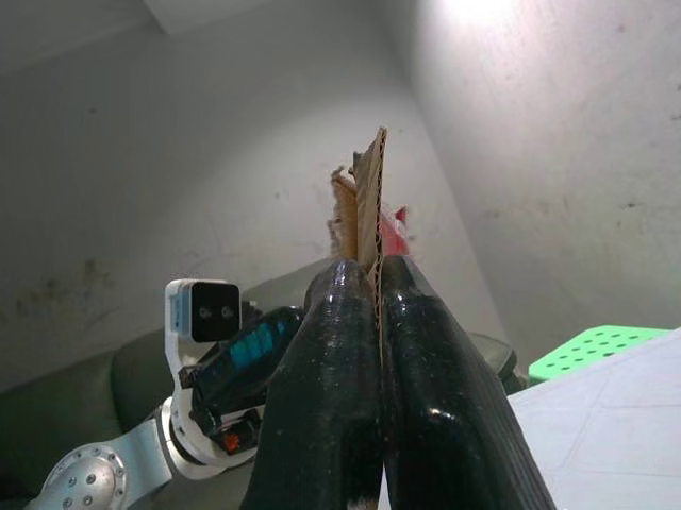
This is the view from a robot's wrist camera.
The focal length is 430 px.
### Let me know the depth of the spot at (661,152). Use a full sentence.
The range from the camera to the spot at (661,152) is 34.5 in.

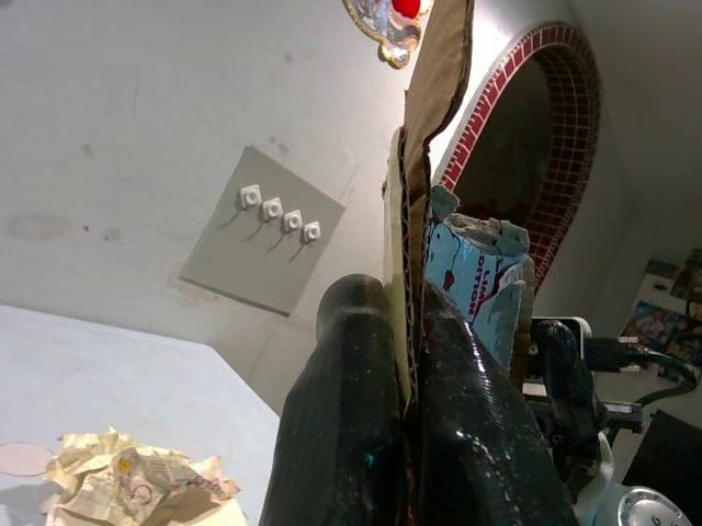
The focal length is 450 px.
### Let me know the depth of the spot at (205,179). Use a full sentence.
The range from the camera to the spot at (205,179) is 33.7 in.

